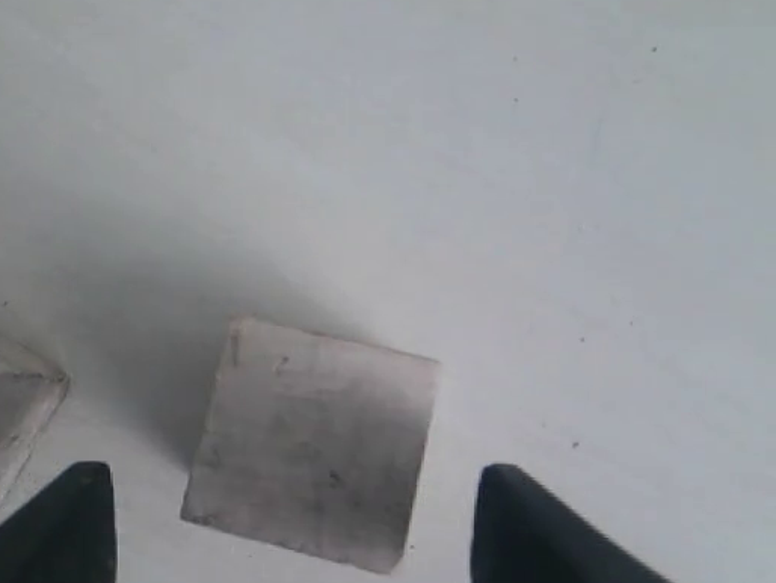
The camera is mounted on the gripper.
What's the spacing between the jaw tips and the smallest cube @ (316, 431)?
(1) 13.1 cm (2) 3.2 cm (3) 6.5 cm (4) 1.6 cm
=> 4
